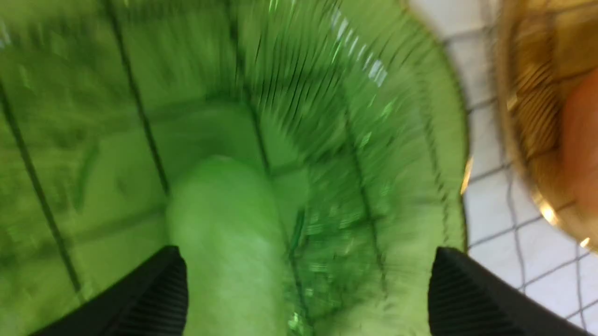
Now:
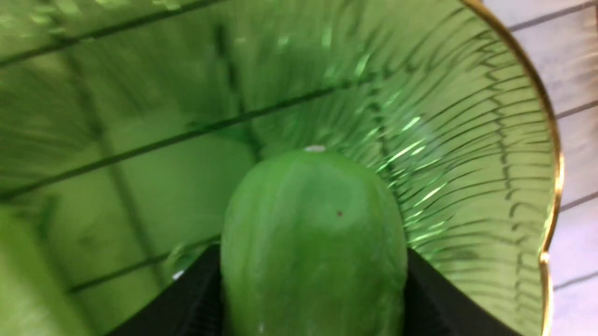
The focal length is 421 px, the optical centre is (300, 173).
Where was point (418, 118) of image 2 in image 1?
[366, 103]
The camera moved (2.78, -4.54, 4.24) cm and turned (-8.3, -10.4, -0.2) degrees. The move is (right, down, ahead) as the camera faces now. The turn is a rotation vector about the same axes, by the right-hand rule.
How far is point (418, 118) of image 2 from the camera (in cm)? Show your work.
Same point in image 1: (366, 103)
Lens distortion: small
Corrected for the turn = (366, 103) rotated by (8.3, 10.4, 0.2) degrees = (452, 34)
Shift in y = 34 - 118 = -84 px
Pixels from centre = 34 - 173 = -139 px
Depth = (focal length * move down - pixels from centre * move ahead) / shift = (421 * (-4.54) - (-139) * 4.24) / (-84) = (-1911.34 - (-589.36)) / (-84) = -1321.98 / (-84) = 15.7 cm
